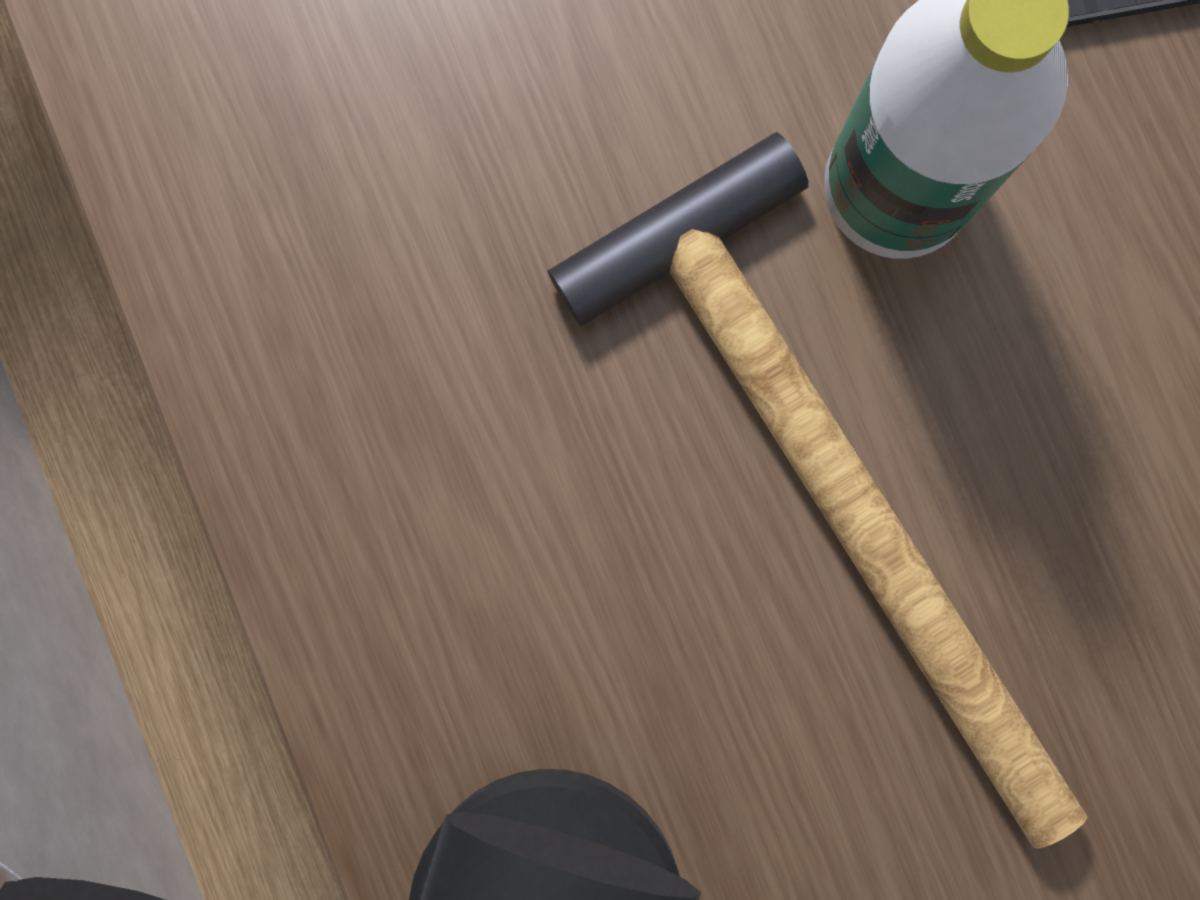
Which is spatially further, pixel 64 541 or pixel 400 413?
pixel 64 541

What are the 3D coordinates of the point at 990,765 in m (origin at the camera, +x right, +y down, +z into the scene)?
(0.154, 0.124, 0.663)

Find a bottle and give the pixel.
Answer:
[945, 120]

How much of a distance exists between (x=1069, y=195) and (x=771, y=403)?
15.9 centimetres

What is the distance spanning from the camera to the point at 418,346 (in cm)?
70.0

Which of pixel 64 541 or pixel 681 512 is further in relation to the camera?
pixel 64 541

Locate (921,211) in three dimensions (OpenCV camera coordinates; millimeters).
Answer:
(119, -89, 624)

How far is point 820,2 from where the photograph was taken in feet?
2.344

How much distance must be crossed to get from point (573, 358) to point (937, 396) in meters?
0.152

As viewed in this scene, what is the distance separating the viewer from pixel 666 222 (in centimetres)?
67.8

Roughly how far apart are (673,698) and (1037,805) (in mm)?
149

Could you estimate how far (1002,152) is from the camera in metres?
0.556

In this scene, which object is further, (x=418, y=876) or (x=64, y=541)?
(x=64, y=541)

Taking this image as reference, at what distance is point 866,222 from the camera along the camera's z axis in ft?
2.193

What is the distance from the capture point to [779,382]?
67.3 centimetres

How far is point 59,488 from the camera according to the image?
145.1 centimetres

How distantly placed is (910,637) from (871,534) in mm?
44

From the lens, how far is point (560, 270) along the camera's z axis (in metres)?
0.680
